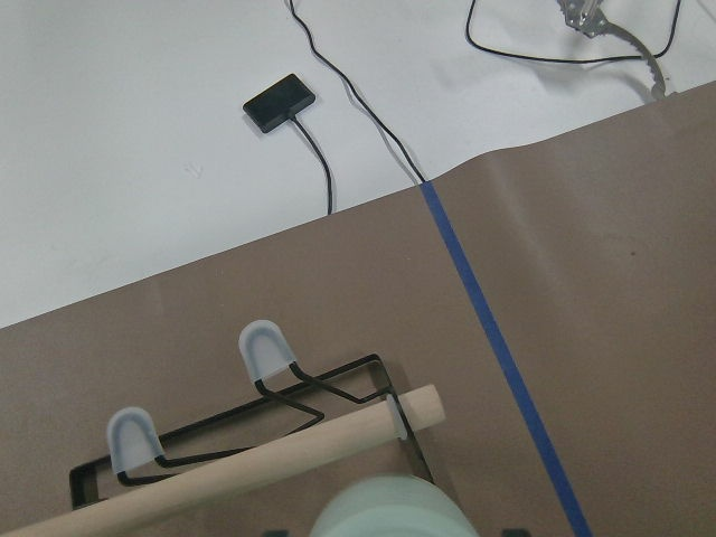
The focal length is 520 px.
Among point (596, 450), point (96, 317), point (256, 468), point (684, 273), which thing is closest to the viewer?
point (256, 468)

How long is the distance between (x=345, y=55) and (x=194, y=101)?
0.190m

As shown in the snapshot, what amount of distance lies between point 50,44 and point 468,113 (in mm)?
560

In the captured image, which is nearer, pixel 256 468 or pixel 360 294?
pixel 256 468

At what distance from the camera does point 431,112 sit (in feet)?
1.910

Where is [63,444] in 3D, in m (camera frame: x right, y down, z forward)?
(-0.216, 0.128, 0.380)

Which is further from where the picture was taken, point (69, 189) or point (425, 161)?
point (69, 189)

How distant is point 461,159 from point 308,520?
383mm

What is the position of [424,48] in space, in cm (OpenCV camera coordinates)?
(7.9, -26.5, 61.9)

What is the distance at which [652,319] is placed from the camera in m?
0.361

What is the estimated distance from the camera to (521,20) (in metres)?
0.620

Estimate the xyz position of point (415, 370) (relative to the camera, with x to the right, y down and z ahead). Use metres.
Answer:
(0.041, 0.071, 0.368)

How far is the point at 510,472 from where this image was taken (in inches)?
13.21

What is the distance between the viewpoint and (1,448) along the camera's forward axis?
38.5cm

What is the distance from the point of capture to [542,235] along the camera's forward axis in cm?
39.4

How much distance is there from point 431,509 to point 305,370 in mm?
201

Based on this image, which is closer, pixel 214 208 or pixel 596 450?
pixel 596 450

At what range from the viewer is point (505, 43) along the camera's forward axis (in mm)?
610

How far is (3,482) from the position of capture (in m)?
0.374

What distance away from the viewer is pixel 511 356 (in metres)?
0.364

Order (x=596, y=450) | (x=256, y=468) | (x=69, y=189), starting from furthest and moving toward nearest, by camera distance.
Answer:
(x=69, y=189), (x=596, y=450), (x=256, y=468)

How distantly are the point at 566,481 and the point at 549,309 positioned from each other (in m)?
0.115

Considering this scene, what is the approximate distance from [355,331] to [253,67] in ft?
1.332
